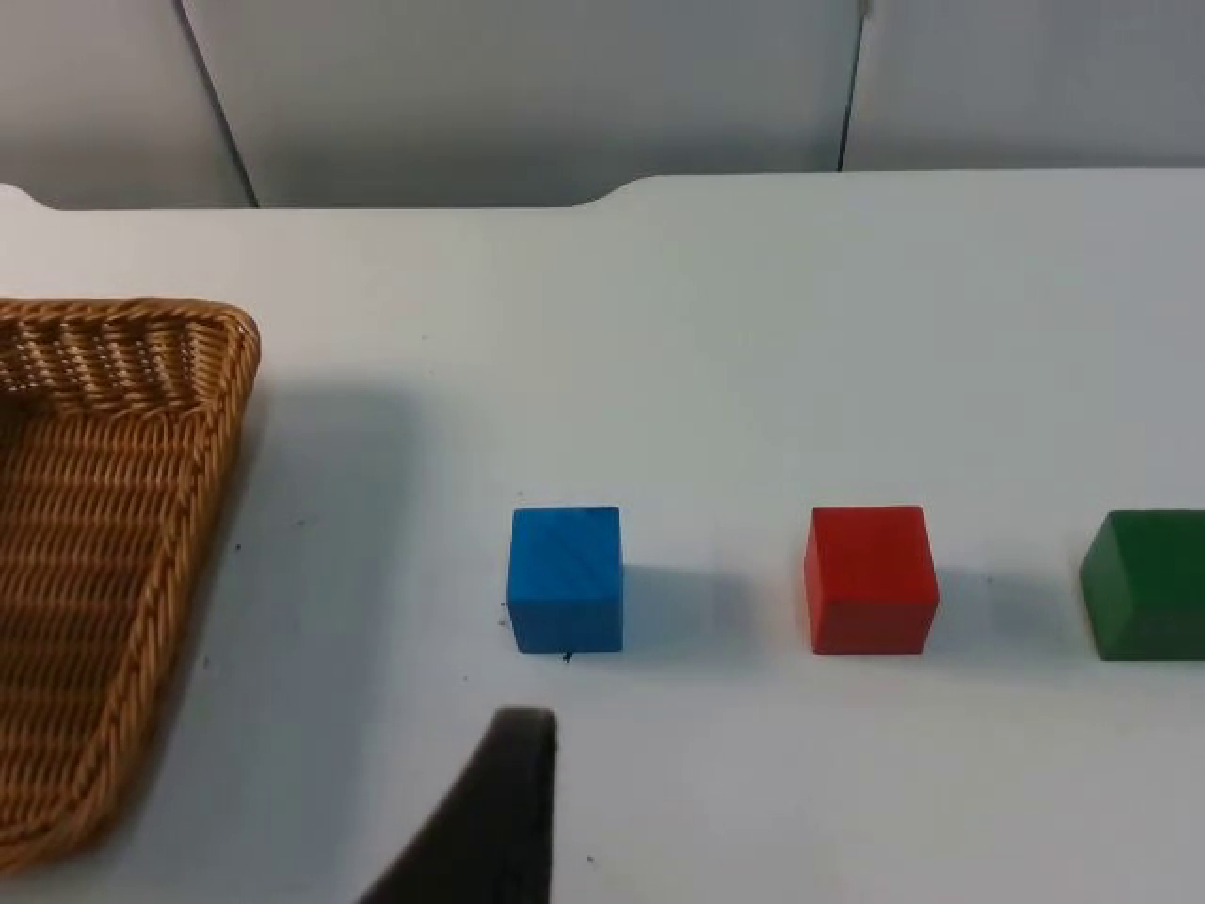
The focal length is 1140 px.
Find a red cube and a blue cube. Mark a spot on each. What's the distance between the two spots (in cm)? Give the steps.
Red cube: pixel (868, 560), depth ~ 49.2 cm
Blue cube: pixel (567, 554), depth ~ 50.4 cm
Gap in the image plane ~ 12.9 cm
Depth gap = 50.4 - 49.2 = 1.2 cm
Straight-line distance = sqrt(gap in the image plane**2 + depth gap**2) = sqrt(12.9**2 + 1.2**2) = 13.0 cm
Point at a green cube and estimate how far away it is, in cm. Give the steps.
Location: (1143, 565)
Edge pixels: (1142, 511), (1142, 658)
Apparent size = 658 - 511 = 147 px
Physical size ~ 6.4 cm
Distance from the camera = focal length * physical size / apparent size = 1140 * 6.4 / 147 = 49.6 cm
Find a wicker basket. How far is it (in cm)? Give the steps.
Location: (123, 394)
Edge pixels: (128, 302), (128, 788)
Apparent size = 788 - 302 = 486 px
Physical size ~ 24.5 cm
Distance from the camera = focal length * physical size / apparent size = 1140 * 24.5 / 486 = 57.5 cm
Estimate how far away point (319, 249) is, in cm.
71.1
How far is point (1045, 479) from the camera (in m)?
0.574
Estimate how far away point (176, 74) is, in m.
0.737
